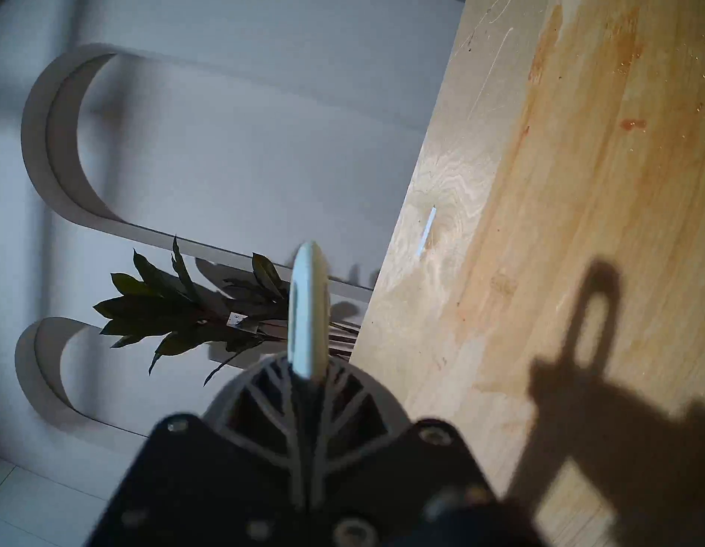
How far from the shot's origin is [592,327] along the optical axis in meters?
0.111

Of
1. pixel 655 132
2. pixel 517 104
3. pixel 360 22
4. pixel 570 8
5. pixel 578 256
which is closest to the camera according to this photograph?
pixel 655 132

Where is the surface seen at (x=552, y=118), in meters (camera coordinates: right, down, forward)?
(0.088, -0.066, 0.152)

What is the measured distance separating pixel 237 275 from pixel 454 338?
147.2cm

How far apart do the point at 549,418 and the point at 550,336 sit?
28 mm

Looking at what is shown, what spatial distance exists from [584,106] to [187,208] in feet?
5.778

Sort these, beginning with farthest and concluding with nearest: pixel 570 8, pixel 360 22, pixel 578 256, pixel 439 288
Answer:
pixel 360 22
pixel 439 288
pixel 570 8
pixel 578 256

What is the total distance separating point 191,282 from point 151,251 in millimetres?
269

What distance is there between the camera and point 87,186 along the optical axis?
1.560 m

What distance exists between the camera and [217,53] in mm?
1279

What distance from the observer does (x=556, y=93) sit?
151 mm

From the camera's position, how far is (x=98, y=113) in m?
1.461

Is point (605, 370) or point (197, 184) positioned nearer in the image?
point (605, 370)

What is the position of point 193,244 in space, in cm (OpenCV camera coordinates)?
(-76.1, -13.5, 167.1)

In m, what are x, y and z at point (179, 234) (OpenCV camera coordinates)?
(-0.843, -0.187, 1.679)

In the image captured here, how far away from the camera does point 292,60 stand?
1.317 m

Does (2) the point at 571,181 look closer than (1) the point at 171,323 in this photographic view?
Yes

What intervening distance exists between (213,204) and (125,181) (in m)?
0.450

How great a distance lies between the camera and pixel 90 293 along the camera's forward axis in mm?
1526

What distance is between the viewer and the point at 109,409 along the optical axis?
194.0 centimetres

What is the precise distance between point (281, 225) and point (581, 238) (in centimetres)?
164.8

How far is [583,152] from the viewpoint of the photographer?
0.427ft

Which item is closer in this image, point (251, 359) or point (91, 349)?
point (251, 359)
